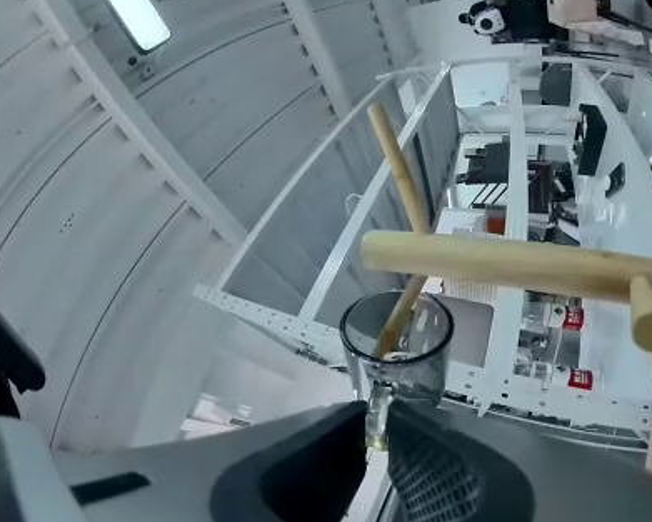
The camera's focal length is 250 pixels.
So which is further, the spot at pixel (x=381, y=259) or the spot at pixel (x=611, y=292)?
=> spot at pixel (x=381, y=259)
Which one is deeper in the image, the spot at pixel (x=265, y=387) or the spot at pixel (x=376, y=74)?
=> spot at pixel (x=265, y=387)
How far back from the lens is the spot at pixel (x=249, y=85) (centimetres)? Number only.
=> 190
